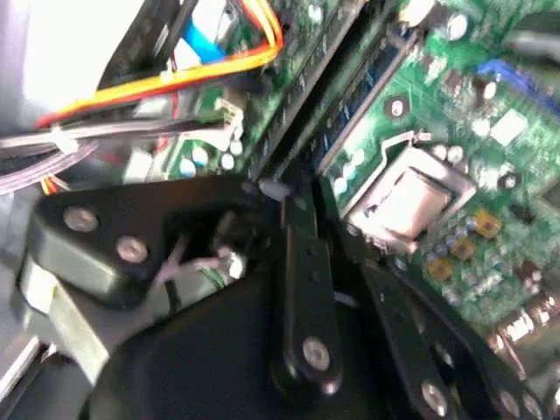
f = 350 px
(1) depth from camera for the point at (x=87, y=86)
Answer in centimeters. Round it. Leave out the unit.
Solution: 17
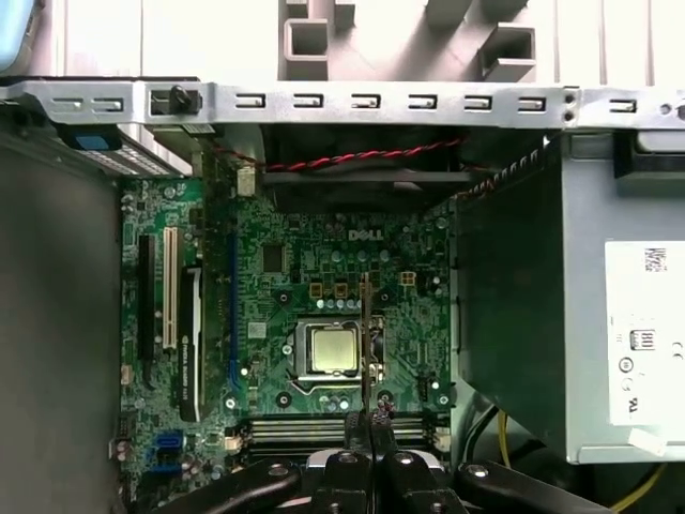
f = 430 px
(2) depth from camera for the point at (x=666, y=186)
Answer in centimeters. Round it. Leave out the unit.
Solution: 18
